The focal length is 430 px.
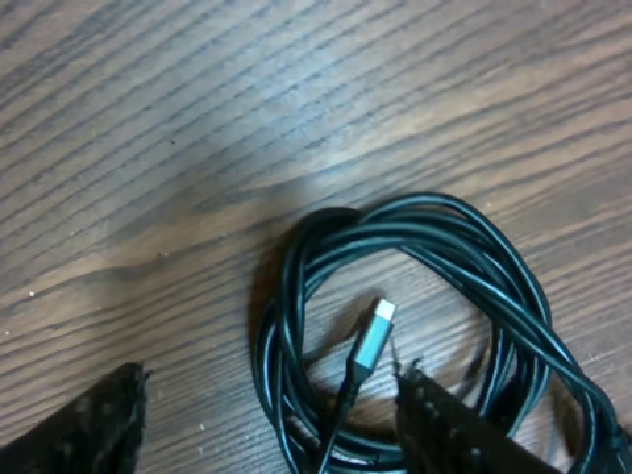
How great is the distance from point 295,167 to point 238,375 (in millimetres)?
88

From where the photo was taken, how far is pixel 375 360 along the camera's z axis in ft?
0.557

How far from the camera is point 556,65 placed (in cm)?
17.7

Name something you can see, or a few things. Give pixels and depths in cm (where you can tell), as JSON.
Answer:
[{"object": "silver-tipped plug", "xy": [378, 317], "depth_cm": 17.2}, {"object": "cables", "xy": [421, 220]}]

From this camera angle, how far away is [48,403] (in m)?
0.165

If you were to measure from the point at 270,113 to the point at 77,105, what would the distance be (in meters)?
0.072

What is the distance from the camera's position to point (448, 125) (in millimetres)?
174

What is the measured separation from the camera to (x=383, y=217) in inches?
6.53

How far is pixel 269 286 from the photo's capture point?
0.172 m

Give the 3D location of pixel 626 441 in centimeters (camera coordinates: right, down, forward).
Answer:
(13.5, 8.9, 19.8)

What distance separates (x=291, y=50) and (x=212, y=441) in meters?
0.162

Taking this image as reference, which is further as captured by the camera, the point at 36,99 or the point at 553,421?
the point at 553,421

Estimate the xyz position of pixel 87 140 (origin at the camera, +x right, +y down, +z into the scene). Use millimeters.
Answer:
(-86, -37, 154)

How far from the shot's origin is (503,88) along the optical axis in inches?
6.90

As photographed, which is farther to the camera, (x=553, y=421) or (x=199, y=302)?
(x=553, y=421)

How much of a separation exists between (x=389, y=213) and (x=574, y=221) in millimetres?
82

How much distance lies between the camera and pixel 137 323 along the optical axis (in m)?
0.166
